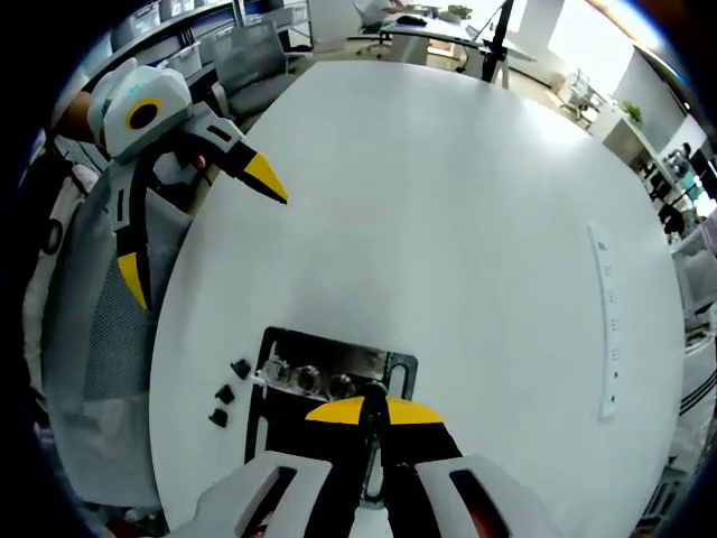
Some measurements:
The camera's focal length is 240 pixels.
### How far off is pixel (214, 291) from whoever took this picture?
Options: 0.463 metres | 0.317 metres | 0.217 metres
0.217 metres

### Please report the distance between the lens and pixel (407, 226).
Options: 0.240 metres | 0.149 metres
0.240 metres

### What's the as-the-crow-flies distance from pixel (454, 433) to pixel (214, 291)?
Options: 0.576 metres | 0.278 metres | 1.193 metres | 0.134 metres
0.278 metres

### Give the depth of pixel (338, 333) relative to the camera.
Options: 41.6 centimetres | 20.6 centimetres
20.6 centimetres

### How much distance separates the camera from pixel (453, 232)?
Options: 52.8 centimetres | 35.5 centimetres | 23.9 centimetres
23.9 centimetres

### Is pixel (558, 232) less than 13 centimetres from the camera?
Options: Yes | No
No

